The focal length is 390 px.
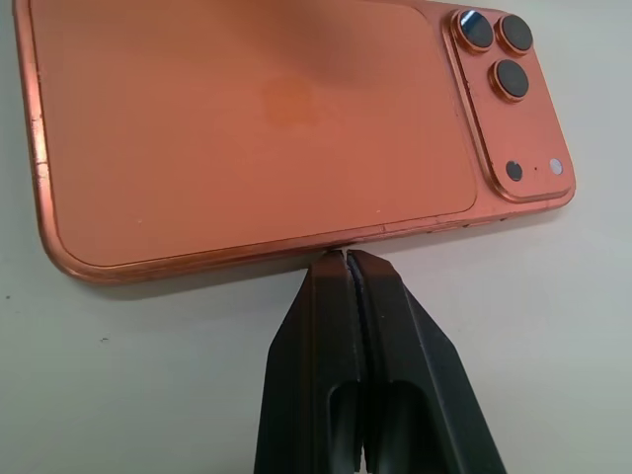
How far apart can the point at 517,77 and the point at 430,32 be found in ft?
0.115

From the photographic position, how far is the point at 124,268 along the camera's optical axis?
3.05 inches

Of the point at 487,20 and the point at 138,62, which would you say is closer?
the point at 138,62

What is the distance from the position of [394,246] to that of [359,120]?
3.7 centimetres

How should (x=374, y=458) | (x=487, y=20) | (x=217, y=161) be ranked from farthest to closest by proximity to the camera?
(x=487, y=20)
(x=217, y=161)
(x=374, y=458)

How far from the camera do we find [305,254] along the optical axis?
102mm

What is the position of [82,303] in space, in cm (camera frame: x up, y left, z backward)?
(-1.5, 5.3, -8.9)

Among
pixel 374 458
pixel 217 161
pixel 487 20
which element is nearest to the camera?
pixel 374 458

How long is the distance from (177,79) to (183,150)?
0.017 metres

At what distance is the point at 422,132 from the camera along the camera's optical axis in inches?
4.45

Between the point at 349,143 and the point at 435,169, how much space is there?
29mm

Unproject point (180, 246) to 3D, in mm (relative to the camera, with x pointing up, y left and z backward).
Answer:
(-2, 27, -81)

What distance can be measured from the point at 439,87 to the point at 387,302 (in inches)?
3.23

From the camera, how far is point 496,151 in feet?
0.404

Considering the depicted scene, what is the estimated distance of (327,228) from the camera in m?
0.093

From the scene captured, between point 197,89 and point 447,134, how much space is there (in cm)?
7.3

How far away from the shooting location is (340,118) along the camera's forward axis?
0.335 ft

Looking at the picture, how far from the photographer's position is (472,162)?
119mm

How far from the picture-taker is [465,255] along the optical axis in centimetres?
13.1

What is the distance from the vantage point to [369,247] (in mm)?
106

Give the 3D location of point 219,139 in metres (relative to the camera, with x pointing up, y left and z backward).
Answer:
(0.022, 0.021, -0.089)

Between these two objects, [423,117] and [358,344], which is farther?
[423,117]

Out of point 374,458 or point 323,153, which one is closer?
point 374,458
